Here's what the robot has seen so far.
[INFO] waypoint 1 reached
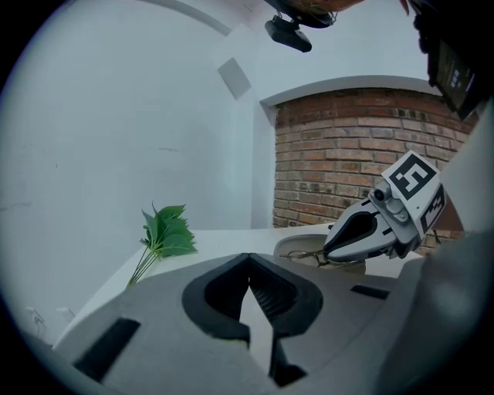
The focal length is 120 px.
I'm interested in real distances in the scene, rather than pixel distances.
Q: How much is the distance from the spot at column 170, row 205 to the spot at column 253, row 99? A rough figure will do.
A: 0.71 metres
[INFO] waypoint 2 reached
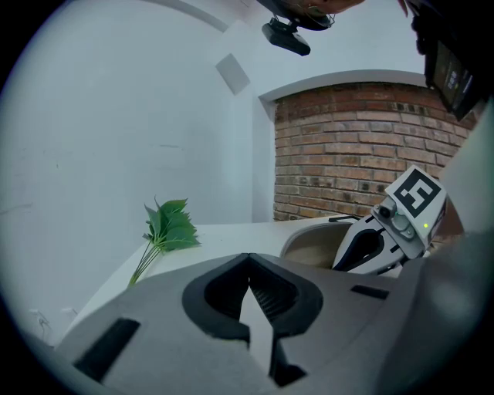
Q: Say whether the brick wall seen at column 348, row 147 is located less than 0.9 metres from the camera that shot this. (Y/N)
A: Y
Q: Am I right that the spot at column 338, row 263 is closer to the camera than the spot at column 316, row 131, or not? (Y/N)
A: Y
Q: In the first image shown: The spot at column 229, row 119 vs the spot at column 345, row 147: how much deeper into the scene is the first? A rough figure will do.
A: 0.17 metres
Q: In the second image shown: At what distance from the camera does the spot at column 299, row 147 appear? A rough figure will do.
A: 0.61 metres
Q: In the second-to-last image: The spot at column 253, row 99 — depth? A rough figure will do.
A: 0.55 metres
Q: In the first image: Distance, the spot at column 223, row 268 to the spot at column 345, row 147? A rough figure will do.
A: 0.70 metres
